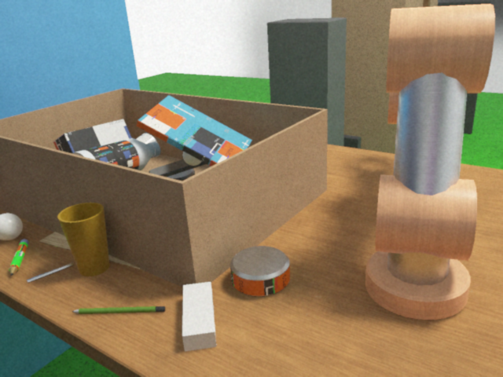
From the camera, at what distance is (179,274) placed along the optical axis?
0.641m

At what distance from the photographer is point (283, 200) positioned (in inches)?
30.83

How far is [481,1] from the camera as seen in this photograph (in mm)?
2931

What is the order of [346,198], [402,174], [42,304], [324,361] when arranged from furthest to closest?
[346,198] > [42,304] > [402,174] > [324,361]

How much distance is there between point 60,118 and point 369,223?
744 millimetres

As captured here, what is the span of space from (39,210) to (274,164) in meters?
0.450

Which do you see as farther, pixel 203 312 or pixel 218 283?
pixel 218 283

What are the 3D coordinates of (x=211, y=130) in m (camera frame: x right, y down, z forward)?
(-0.078, -0.114, 0.881)

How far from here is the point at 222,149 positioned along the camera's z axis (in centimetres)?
84.6

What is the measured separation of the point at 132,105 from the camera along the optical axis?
1.180 m

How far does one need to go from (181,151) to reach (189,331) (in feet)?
2.188

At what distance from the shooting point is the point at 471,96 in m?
3.171

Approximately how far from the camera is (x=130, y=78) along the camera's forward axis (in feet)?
4.955

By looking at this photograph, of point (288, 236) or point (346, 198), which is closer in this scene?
point (288, 236)

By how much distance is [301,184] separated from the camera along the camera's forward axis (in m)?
0.827

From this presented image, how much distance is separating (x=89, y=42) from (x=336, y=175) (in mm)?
878

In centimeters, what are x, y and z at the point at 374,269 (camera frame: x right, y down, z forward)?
(16.5, 10.9, 59.9)

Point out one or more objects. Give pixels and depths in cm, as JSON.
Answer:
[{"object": "book", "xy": [192, 131], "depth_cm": 85.2}, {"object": "cup", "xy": [86, 237], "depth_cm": 65.5}]
